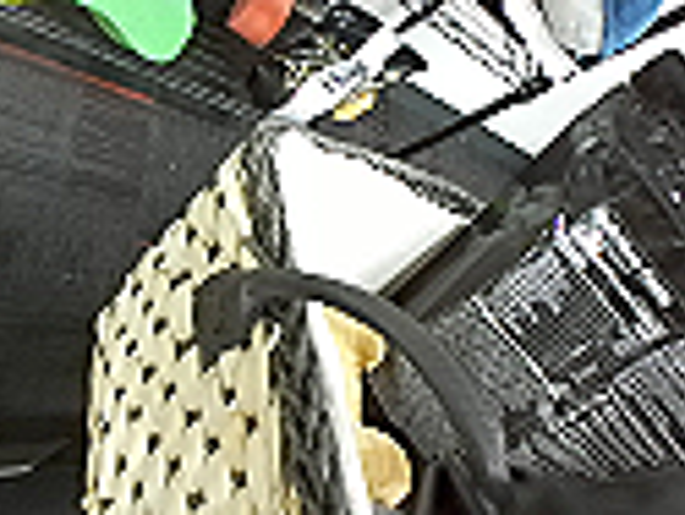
- Depth estimate for the spot at pixel [682, 260], please.
- 9.5 in
- Estimate depth: the spot at pixel [649, 167].
- 9.2 in
- Estimate how far from the lens the spot at pixel [649, 178] is.
- 9.2 in
- Please tell me the depth of the spot at pixel [660, 189] as seen from the camera.
- 9.2 in
- Say how far the spot at pixel [649, 167] is from the spot at pixel [649, 178].
- 0.2 in
- What's the straight distance from the spot at pixel [682, 260] over to the spot at pixel [660, 189]?
- 1.6 in
